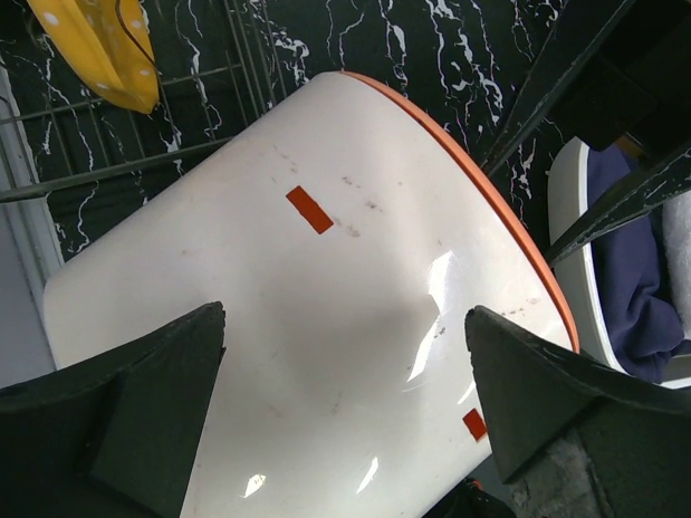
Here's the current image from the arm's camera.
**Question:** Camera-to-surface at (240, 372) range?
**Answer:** 154 mm

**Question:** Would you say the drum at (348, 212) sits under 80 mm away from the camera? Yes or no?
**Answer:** no

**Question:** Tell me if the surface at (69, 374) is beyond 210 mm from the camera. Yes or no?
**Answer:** no

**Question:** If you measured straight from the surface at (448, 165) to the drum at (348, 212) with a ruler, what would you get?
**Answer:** 43 mm

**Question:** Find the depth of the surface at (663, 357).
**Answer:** 401 mm

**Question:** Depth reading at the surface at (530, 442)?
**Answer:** 98 mm

